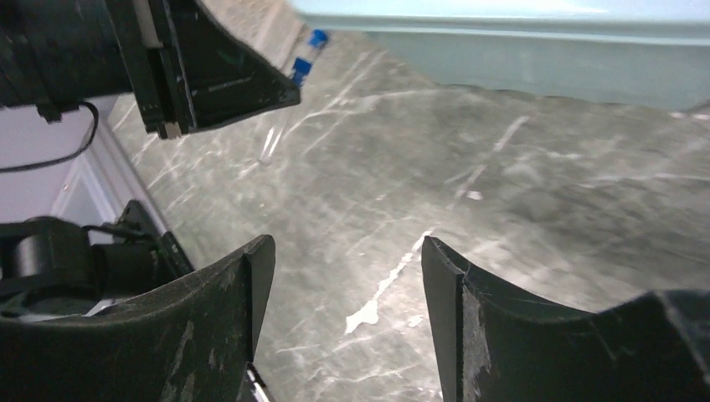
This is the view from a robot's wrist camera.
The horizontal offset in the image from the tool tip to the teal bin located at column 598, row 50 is 10.3 centimetres right.
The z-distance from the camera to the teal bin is 14.8 centimetres.
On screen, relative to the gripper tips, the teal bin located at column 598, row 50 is higher.
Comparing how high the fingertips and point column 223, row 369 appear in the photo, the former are higher.
